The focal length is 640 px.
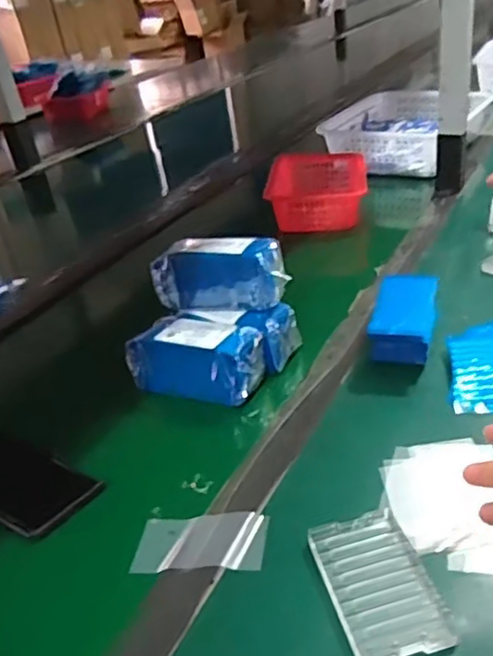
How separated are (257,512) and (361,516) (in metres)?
0.09

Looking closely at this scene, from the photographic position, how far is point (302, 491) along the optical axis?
51.4cm

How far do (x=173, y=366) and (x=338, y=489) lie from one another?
23.1 cm

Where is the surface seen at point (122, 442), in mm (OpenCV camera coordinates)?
(-114, 109, 602)

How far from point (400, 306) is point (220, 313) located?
0.624 ft

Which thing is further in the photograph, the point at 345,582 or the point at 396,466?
the point at 396,466

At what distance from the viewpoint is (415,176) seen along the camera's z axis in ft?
3.78

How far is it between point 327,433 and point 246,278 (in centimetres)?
18.3

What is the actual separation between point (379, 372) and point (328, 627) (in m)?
0.31

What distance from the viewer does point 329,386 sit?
643mm

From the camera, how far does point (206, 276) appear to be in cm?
68.0

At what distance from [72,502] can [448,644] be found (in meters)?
0.32

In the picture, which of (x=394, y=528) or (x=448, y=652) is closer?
(x=448, y=652)

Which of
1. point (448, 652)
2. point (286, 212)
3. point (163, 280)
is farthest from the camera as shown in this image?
point (286, 212)

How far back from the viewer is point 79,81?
1.81 meters

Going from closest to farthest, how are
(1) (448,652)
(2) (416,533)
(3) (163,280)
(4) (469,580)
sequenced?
(1) (448,652) → (4) (469,580) → (2) (416,533) → (3) (163,280)

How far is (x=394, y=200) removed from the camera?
3.871 feet

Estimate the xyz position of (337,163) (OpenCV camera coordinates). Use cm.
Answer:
(15.8, -27.1, 113.5)

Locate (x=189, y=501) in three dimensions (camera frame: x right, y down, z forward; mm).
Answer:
(-48, 148, 532)

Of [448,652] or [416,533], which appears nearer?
[448,652]

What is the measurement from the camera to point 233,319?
68.2 centimetres

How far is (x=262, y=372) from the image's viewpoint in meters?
0.66

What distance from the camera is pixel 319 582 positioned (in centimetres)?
43.6
